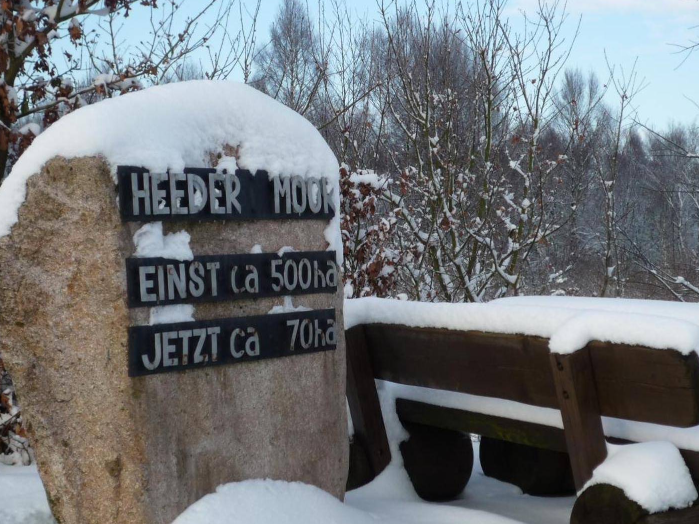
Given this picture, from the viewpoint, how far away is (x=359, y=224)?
23.6ft

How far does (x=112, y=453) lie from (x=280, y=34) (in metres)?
24.5

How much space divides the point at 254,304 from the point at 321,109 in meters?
9.21

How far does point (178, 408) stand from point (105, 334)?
39 centimetres

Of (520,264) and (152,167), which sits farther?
(520,264)

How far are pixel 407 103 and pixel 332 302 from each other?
5470 millimetres

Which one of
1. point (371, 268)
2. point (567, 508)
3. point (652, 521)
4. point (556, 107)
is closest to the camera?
point (652, 521)

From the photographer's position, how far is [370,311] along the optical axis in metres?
4.18

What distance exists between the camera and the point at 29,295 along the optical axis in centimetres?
324

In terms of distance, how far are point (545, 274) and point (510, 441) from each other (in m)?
14.5

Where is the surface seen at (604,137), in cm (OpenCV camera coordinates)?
(969, -472, 3343)

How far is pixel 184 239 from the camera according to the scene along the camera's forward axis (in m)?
3.29

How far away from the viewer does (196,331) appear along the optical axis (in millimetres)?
3288

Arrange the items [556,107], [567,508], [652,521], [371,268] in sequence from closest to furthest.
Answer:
[652,521] < [567,508] < [371,268] < [556,107]

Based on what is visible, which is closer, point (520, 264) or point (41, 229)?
point (41, 229)

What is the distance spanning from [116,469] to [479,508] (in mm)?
1857

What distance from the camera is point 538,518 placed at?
13.2ft

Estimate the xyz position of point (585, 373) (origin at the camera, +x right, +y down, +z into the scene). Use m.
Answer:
(0.84, 0.40, 3.11)

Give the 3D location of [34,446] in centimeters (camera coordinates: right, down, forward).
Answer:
(-119, 70, 332)

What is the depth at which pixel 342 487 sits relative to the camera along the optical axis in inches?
150

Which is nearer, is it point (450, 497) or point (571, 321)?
point (571, 321)

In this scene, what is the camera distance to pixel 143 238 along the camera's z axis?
317 cm

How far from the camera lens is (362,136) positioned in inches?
381
